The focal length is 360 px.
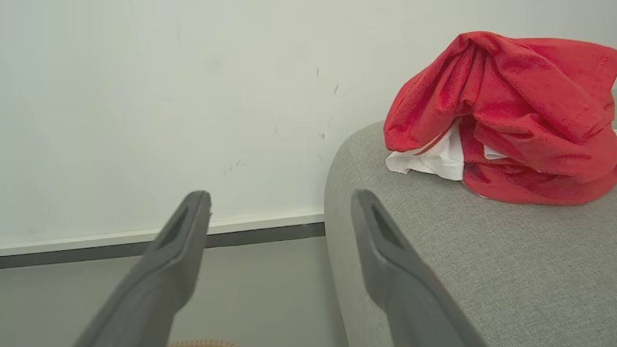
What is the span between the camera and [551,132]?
285 mm

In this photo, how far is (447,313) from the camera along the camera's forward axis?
0.222ft

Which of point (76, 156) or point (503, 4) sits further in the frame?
point (76, 156)

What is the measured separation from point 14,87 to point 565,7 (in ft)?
3.280

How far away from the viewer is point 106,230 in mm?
776

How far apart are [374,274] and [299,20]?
0.594 metres

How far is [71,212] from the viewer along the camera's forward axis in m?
0.749

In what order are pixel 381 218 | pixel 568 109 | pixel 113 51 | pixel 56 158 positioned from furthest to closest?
pixel 56 158, pixel 113 51, pixel 568 109, pixel 381 218

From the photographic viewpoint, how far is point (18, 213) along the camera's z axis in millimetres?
740

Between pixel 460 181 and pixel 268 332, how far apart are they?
1.462 feet

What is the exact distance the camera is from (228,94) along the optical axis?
0.658 meters

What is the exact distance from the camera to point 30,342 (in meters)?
0.625

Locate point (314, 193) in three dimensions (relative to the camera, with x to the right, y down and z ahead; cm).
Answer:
(1.3, 4.5, 76.4)

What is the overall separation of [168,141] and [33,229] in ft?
1.351

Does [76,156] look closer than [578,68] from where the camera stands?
No

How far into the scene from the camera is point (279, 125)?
69.1cm

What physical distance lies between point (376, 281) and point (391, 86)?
62.7 centimetres

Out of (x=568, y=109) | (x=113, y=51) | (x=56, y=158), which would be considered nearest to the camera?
(x=568, y=109)

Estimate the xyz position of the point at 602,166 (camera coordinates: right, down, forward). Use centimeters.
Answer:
(23.1, -0.6, 27.7)

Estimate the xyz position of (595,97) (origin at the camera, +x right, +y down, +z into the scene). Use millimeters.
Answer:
(243, -65, 301)

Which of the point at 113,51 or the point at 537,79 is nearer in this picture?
the point at 537,79

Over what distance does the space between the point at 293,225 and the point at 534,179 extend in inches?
21.08

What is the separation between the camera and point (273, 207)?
0.779 m
